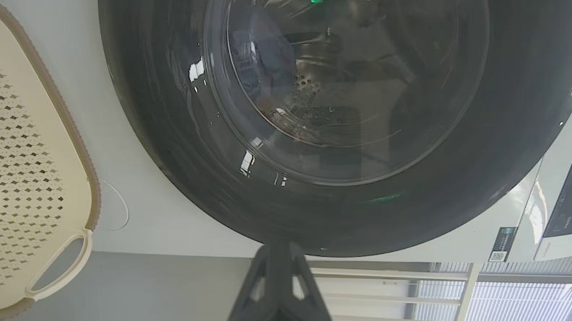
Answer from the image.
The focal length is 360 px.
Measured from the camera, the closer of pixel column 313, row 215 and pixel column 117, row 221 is pixel column 313, row 215.
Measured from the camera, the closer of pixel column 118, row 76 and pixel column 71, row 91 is pixel column 118, row 76.
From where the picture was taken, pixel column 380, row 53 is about 39.7 cm away.
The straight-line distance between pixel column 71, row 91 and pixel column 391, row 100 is 38.8 cm.
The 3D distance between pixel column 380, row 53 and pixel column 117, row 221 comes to 44.6 cm.
